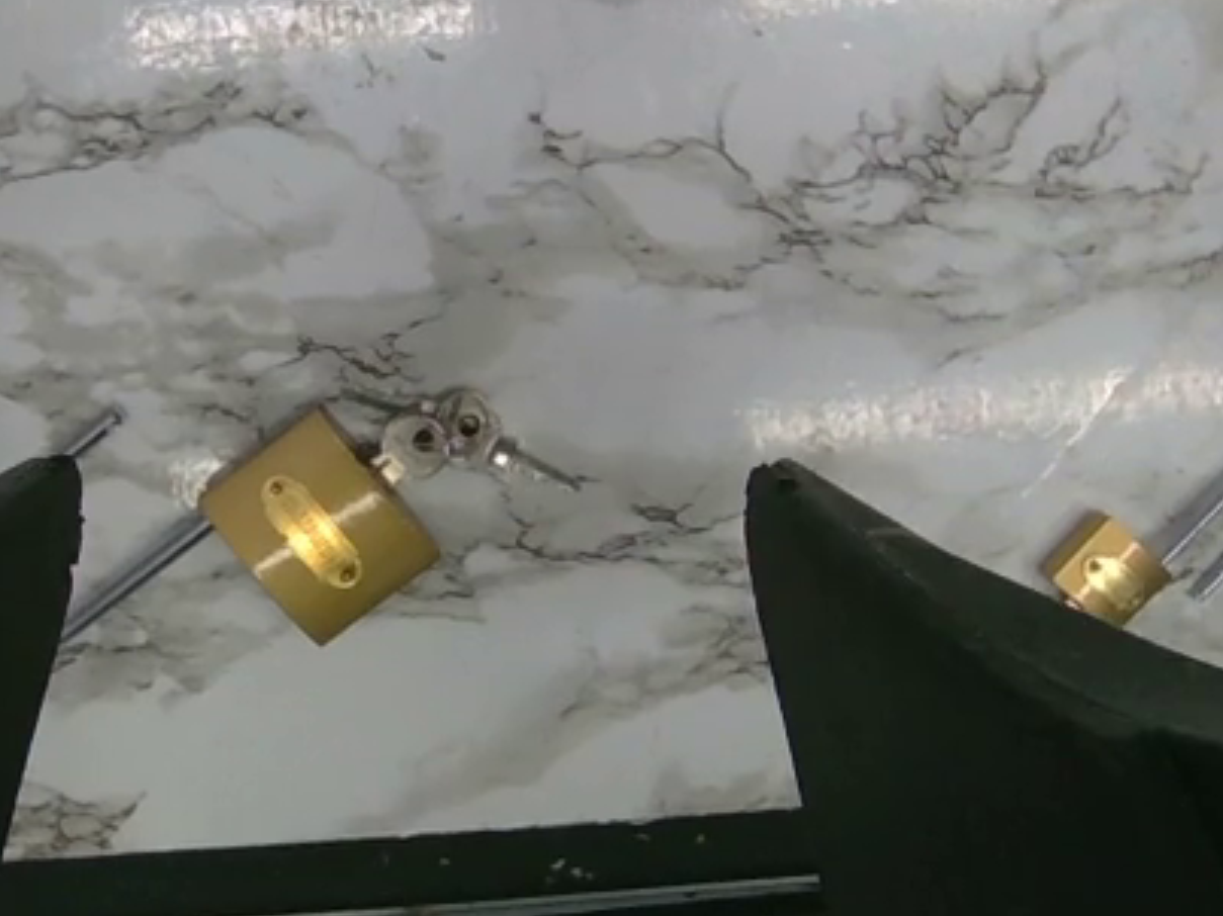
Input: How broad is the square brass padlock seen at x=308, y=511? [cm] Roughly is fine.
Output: 5 centimetres
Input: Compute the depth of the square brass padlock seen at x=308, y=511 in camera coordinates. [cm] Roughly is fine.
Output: 34 centimetres
